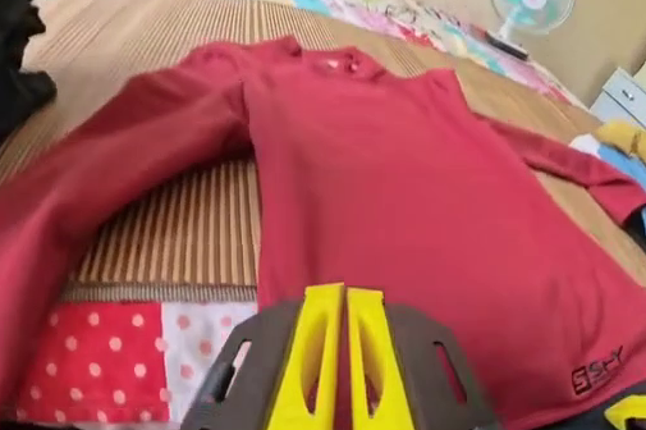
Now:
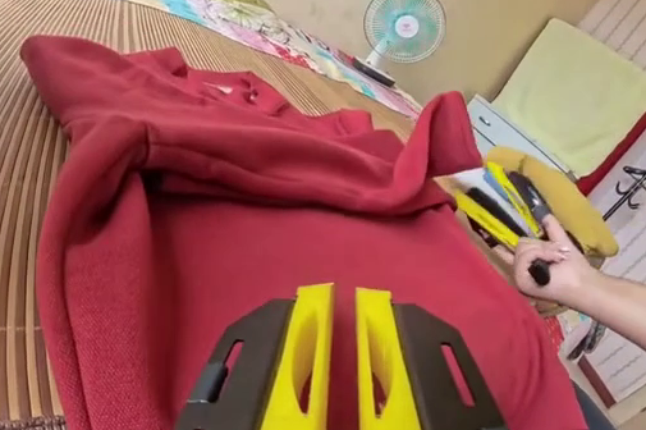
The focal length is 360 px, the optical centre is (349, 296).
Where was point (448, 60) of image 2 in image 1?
[582, 31]
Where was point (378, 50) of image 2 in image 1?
[508, 23]
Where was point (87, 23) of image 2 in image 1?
[223, 27]
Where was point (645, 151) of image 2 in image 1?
out of view
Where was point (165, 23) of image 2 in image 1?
[291, 17]
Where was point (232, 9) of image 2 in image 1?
out of view
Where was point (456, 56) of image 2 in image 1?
[592, 27]
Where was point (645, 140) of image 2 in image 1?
out of view
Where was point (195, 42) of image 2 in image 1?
[319, 34]
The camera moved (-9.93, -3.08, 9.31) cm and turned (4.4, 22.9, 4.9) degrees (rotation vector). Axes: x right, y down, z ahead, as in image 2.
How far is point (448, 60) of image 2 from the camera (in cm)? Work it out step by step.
Same point in image 1: (582, 31)
Lens distortion: too large to triangulate
Estimated depth ~ 244.6 cm
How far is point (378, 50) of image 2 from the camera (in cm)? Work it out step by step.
Same point in image 1: (508, 23)
Lens distortion: too large to triangulate
Estimated depth ~ 190.4 cm
